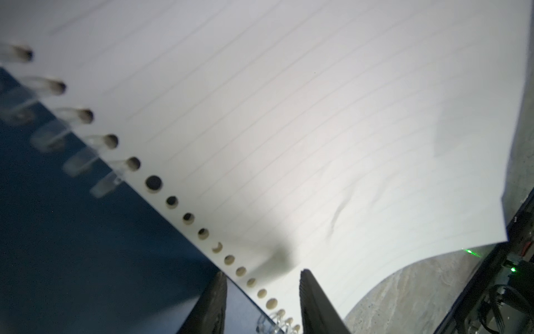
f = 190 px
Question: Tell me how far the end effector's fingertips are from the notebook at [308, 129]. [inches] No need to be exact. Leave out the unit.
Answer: 3

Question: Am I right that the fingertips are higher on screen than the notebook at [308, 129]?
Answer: no

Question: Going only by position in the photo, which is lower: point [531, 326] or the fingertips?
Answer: point [531, 326]

